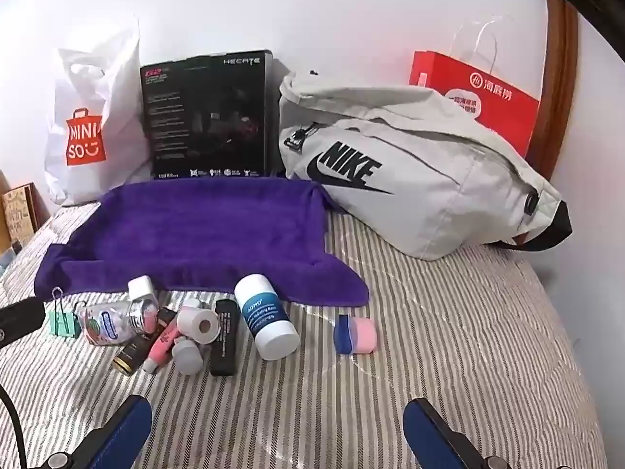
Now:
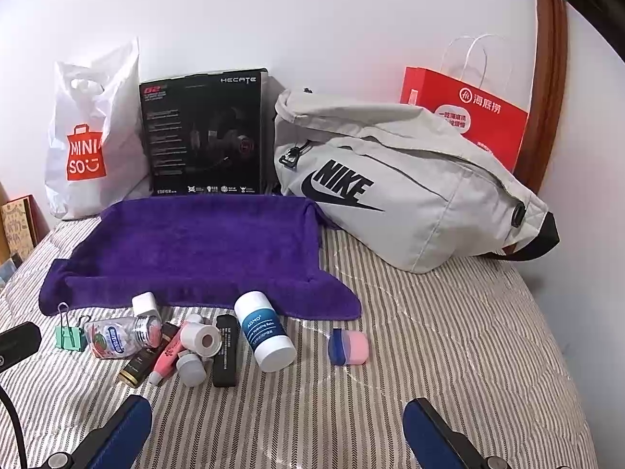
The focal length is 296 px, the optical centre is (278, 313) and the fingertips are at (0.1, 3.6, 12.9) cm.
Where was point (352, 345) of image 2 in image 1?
[359, 332]
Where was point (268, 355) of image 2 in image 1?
[269, 342]
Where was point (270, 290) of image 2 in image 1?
[272, 274]
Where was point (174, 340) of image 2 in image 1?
[170, 326]
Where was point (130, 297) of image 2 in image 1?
[127, 281]
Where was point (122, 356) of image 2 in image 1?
[116, 343]
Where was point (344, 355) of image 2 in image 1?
[351, 344]
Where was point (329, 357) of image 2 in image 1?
[334, 345]
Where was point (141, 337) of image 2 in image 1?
[135, 322]
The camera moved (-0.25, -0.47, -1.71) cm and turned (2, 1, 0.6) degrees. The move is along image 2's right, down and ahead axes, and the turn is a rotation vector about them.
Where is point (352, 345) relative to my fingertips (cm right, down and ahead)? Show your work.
In image 1: (359, 332)
Lens distortion: small
Corrected for the turn = (359, 332) rotated by (-2, -1, -0.6) degrees = (354, 341)
Parallax in y = 341 - 345 = -4 px, too small to triangulate
Estimated depth ~ 27.1 cm
Right of the camera = (x - centre x) * depth / focal length = (352 - 278) * 27.1 / 296 = 6.8 cm
Down from the camera = (y - centre y) * depth / focal length = (345 - 313) * 27.1 / 296 = 2.9 cm
From the fingertips = (right, down, depth) - fingertips = (6.8, 2.9, 27.1) - (0.1, 3.6, 12.9) = (6.7, -0.7, 14.2) cm
Would closing now pinch that exact spot? no
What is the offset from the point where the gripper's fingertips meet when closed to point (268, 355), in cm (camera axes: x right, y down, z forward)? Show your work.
In image 1: (269, 342)
Lens distortion: small
Corrected for the turn = (269, 342) rotated by (-2, -1, -0.6) degrees = (264, 353)
Parallax in x = 264 - 268 = -4 px, too small to triangulate
Estimated depth ~ 24.9 cm
Right of the camera = (x - centre x) * depth / focal length = (268 - 278) * 24.9 / 296 = -0.8 cm
Down from the camera = (y - centre y) * depth / focal length = (355 - 313) * 24.9 / 296 = 3.5 cm
From the fingertips = (right, down, depth) - fingertips = (-0.8, 3.5, 24.9) - (0.1, 3.6, 12.9) = (-0.9, -0.1, 12.0) cm
Would closing now pinch that exact spot? no
